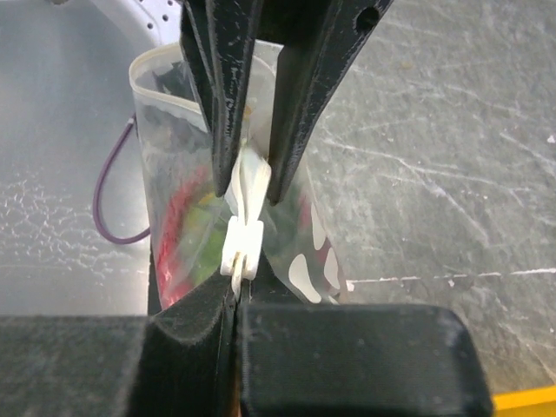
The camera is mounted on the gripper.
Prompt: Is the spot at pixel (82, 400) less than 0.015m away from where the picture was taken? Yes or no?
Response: No.

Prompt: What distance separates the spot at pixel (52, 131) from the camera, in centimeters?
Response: 53.5

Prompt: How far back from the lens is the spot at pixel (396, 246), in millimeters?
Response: 485

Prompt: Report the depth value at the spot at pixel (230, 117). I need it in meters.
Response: 0.140

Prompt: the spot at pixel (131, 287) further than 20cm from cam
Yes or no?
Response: Yes.

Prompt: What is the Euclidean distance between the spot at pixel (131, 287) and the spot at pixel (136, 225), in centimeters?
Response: 8.1

